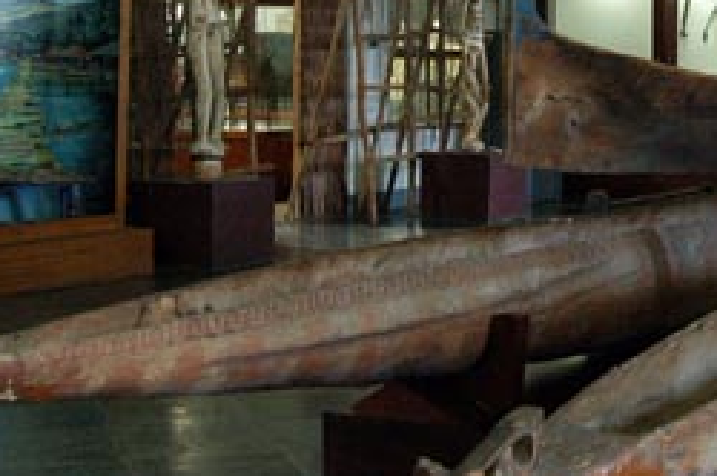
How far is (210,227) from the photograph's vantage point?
32.8 feet

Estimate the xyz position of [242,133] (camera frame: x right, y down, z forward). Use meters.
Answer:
(-0.89, -0.81, 13.22)

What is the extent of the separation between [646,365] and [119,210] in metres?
6.53

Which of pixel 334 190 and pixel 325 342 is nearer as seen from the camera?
pixel 325 342

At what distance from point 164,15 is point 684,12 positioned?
6408mm

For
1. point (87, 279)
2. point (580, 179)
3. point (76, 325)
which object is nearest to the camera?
point (76, 325)

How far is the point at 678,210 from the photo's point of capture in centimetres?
570

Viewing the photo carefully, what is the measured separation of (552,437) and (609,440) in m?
0.12

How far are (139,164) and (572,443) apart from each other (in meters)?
7.97

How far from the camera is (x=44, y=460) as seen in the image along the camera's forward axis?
5582 millimetres

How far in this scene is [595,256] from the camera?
5.21m

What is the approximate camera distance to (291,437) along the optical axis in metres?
5.85

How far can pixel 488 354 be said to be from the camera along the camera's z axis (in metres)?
4.71

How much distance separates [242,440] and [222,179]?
14.6 feet

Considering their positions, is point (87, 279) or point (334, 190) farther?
point (334, 190)

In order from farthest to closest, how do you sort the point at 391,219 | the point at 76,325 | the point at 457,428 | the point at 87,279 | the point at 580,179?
the point at 580,179 > the point at 391,219 > the point at 87,279 > the point at 457,428 > the point at 76,325

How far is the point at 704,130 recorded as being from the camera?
4.60 m

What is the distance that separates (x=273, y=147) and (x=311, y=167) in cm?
72

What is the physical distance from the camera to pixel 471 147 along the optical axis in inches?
511

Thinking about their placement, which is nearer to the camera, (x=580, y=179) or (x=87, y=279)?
(x=87, y=279)

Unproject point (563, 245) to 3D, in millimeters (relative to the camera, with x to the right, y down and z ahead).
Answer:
(619, 23, 5138)

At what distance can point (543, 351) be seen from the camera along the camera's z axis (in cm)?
508

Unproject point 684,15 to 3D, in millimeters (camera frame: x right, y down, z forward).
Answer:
(3064, -2090, 15828)
